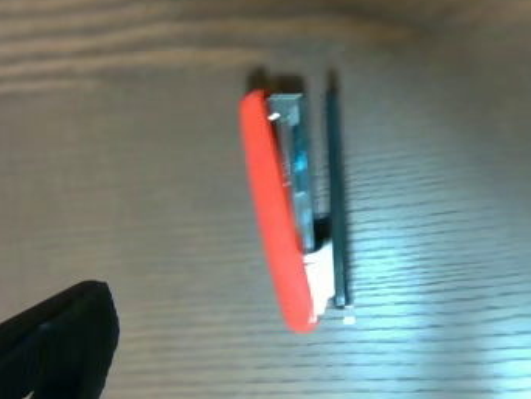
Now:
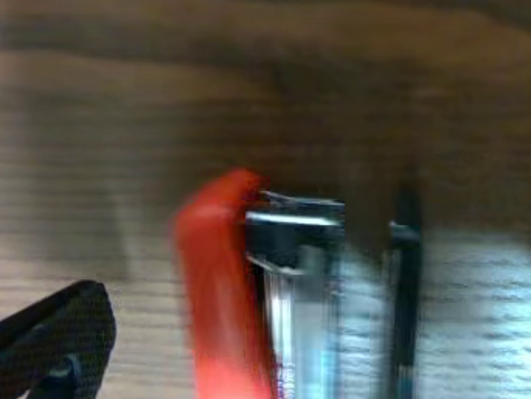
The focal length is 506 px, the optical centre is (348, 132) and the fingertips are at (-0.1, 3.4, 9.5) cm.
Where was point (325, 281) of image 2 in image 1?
[299, 120]
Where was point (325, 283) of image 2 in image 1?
[299, 121]
